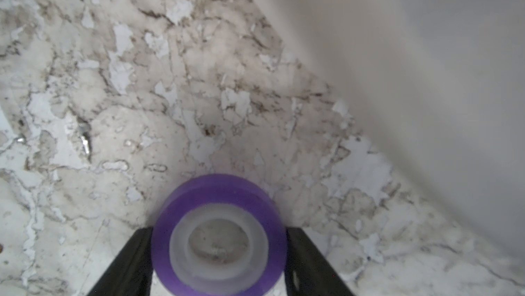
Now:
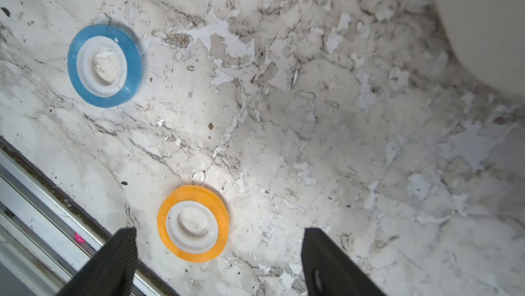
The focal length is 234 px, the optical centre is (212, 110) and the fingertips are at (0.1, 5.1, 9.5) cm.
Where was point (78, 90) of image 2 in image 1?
out of view
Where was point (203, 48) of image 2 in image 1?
out of view
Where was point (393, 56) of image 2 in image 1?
[217, 73]
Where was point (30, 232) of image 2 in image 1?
out of view
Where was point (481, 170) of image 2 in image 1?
[386, 198]
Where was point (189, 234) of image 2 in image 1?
out of view
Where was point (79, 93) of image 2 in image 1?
out of view
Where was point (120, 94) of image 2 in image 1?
out of view
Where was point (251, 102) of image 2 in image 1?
[40, 198]
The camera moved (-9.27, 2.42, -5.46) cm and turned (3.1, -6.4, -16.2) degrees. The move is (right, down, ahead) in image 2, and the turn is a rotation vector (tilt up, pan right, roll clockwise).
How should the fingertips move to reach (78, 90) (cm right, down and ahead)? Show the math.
Same point in image 1: out of view, so can't triangulate
Depth by eye ≈ 17.0 cm
Right of the camera = (x - centre x) · depth / focal length = (78 - 212) · 17.0 / 234 = -9.7 cm
Down from the camera = (y - centre y) · depth / focal length = (90 - 110) · 17.0 / 234 = -1.5 cm
From the fingertips = (right, down, depth) - fingertips = (-9.7, -1.5, 17.0) - (0.1, 5.1, 9.5) = (-9.8, -6.6, 7.5) cm
Between the fingers? no
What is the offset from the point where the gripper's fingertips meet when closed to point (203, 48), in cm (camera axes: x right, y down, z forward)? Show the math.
Same point in image 1: out of view, so can't triangulate
Depth by eye ≈ 15.7 cm
Right of the camera ≈ -0.6 cm
Down from the camera ≈ -3.9 cm
From the fingertips = (right, down, depth) - fingertips = (-0.6, -3.9, 15.7) - (0.1, 5.1, 9.5) = (-0.7, -9.0, 6.2) cm
Between the fingers? no
